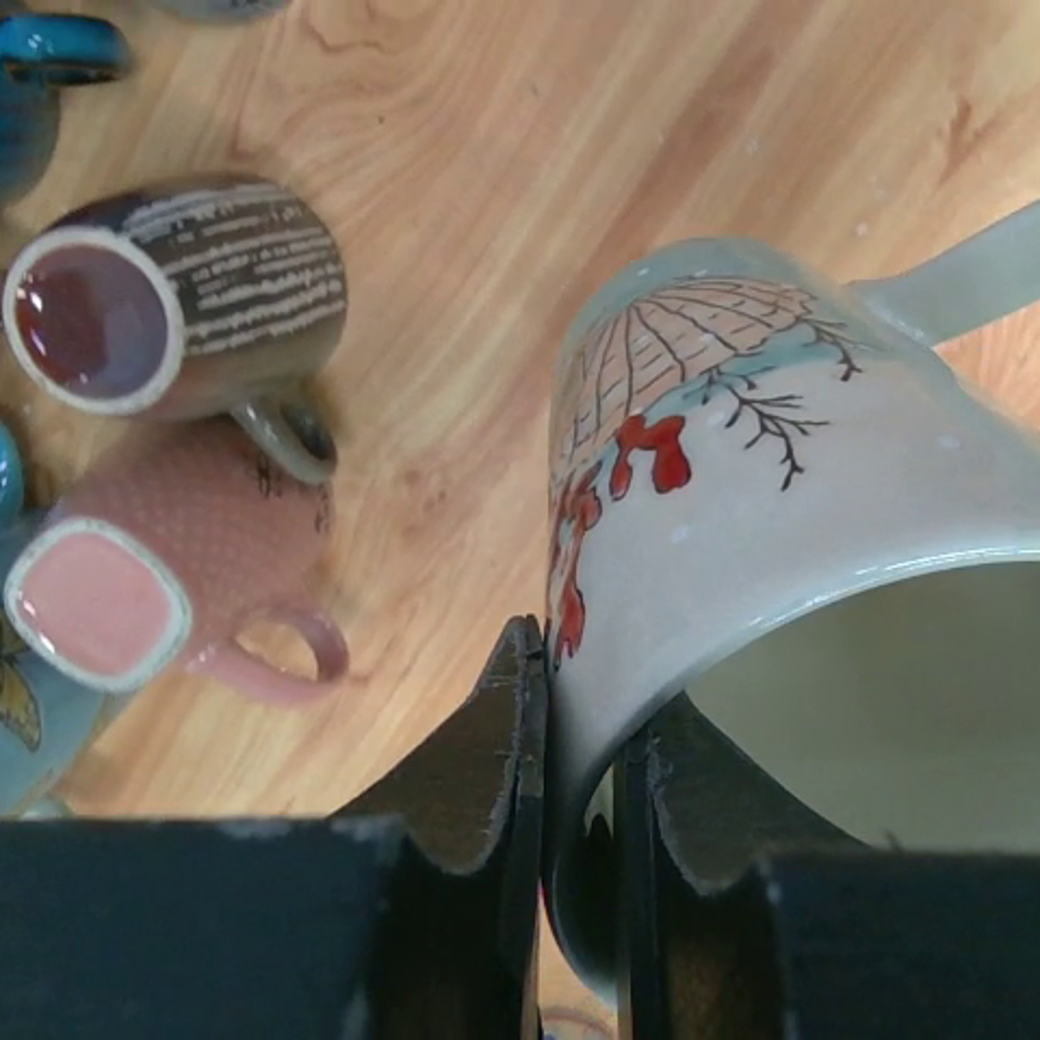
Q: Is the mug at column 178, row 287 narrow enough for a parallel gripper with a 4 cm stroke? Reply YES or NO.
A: NO.
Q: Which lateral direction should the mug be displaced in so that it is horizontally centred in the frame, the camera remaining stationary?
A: Right.
